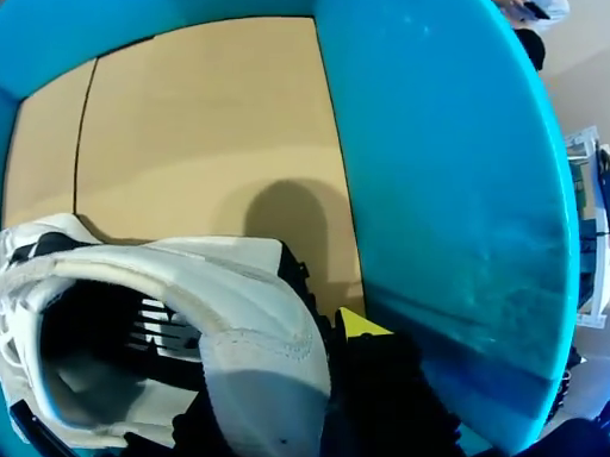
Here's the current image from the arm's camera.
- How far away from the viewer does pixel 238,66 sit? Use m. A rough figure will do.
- Around 0.16 m.
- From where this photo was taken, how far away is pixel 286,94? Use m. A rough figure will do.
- Around 0.16 m.
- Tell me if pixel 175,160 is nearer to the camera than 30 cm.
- Yes.
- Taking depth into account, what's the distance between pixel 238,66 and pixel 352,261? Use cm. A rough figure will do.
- Around 17 cm.
